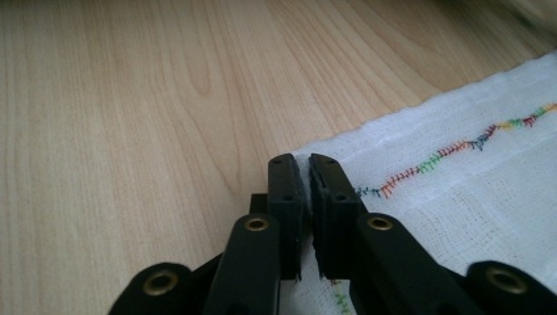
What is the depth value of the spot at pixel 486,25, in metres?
around 0.179 metres
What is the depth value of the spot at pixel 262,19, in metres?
around 0.153 metres
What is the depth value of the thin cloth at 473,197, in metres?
around 0.106 metres
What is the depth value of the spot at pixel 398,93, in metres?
around 0.144 metres
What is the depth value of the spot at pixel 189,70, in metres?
around 0.132 metres
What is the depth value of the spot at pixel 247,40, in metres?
around 0.145 metres
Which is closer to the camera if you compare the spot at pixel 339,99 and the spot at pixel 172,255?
the spot at pixel 172,255
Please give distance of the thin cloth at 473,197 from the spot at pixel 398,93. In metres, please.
around 0.062 metres
